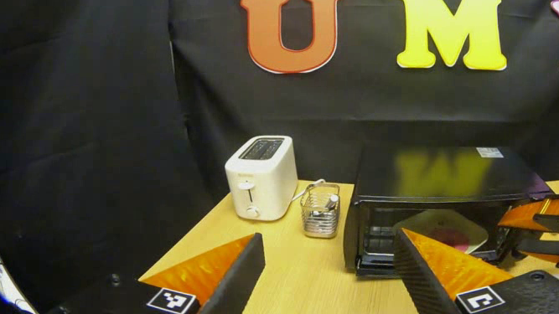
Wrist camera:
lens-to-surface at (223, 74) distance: 29.6 inches
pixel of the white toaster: (261, 177)
